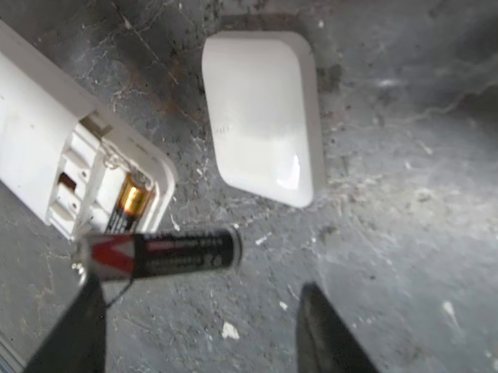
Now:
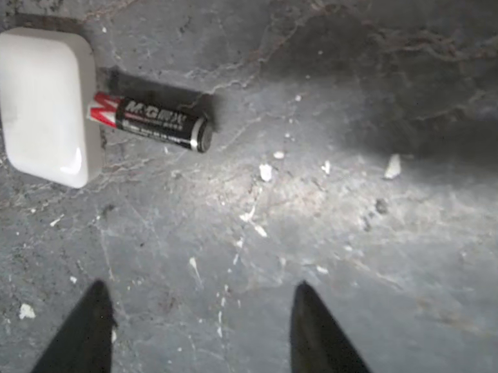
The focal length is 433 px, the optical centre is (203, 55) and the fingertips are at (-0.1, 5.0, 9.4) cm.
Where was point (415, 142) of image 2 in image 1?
out of view
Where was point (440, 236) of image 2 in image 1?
out of view
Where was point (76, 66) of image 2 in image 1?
[297, 66]
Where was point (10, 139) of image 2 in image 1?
[221, 151]
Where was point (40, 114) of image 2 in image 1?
[253, 123]
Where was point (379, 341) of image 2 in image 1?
out of view
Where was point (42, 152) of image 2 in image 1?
[257, 164]
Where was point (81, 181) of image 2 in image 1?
[304, 198]
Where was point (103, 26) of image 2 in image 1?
[319, 20]
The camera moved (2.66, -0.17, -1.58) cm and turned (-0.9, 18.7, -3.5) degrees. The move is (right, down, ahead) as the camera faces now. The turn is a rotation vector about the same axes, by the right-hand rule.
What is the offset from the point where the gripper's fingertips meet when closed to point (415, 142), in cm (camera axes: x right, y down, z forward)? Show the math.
Match in image 1: out of view, so can't triangulate
Depth ≈ 11.3 cm
Right of the camera ≈ 5.6 cm
Down from the camera ≈ 2.1 cm
Offset = (right, down, depth) − fingertips = (5.6, 2.1, 11.3) − (-0.1, 5.0, 9.4) = (5.7, -2.9, 1.9) cm
Between the fingers? no
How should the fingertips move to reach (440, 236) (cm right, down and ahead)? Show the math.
Match in image 1: out of view, so can't triangulate
Depth ≈ 11.6 cm
Right of the camera ≈ 6.4 cm
Down from the camera ≈ 4.5 cm
Offset = (right, down, depth) − fingertips = (6.4, 4.5, 11.6) − (-0.1, 5.0, 9.4) = (6.5, -0.5, 2.2) cm
Between the fingers? no
